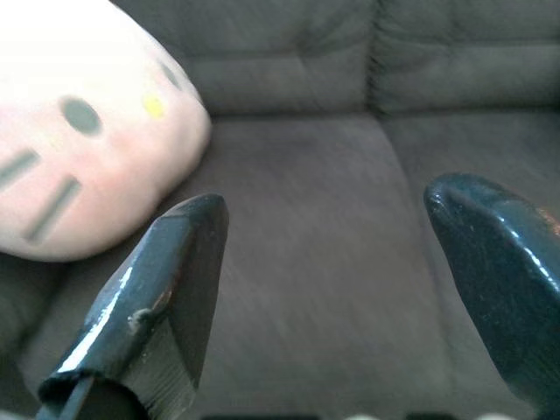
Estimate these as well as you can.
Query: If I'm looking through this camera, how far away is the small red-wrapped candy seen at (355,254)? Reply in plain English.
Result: No small red-wrapped candy in view, so I can't say.
Query: Give a pixel on a pillow, and its distance along the optical axis in cm.
Result: (79,131), 37.2cm
